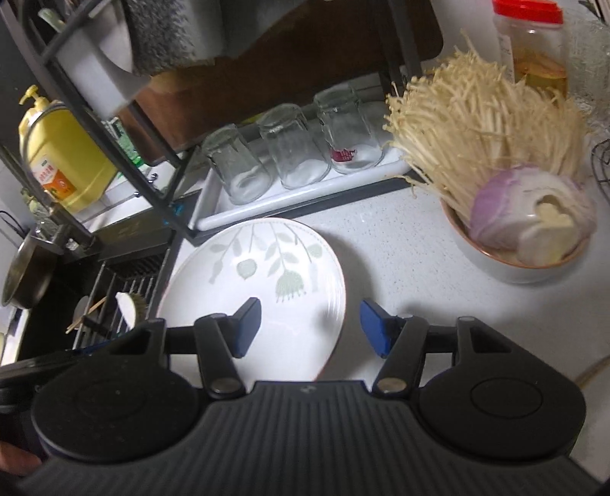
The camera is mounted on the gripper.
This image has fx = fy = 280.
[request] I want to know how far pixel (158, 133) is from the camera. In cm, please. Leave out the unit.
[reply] 30.3
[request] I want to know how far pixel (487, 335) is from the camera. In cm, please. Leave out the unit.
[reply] 7.2
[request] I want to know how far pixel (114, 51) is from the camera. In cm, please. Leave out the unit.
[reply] 16.1
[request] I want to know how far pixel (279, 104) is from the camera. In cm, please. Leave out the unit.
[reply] 29.1
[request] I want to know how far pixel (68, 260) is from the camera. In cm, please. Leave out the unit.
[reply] 52.2
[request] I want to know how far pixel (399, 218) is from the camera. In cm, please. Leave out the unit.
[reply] 26.0
